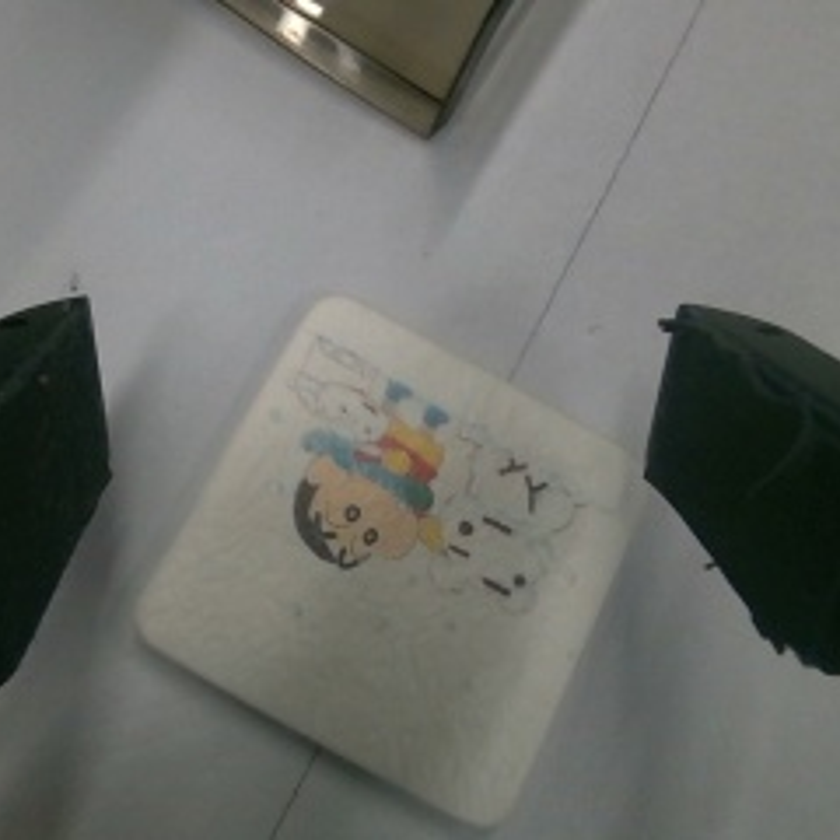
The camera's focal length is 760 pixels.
I'm about to grab the card located at <376, 586>. How wide is it in m? Leave out the unit. Answer: 0.058
distance camera the card located at <376, 586>
(in m) Leave out the unit. Answer: 0.106
